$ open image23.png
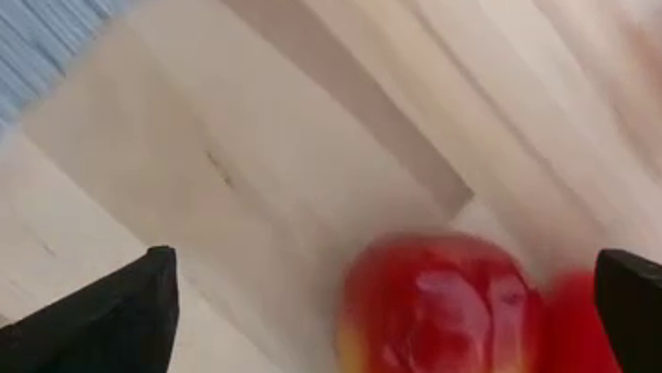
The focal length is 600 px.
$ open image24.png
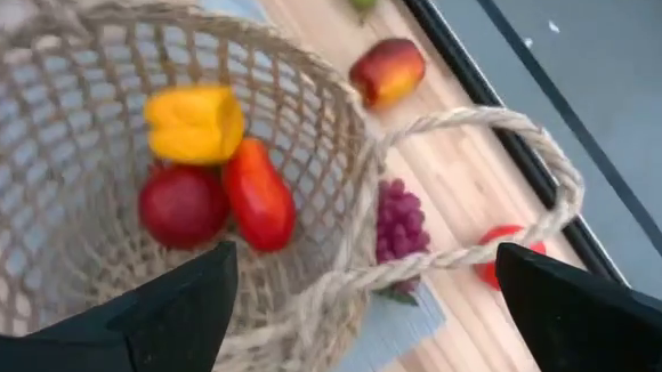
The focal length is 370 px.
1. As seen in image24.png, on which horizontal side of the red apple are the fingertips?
right
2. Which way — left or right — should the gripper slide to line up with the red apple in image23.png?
right
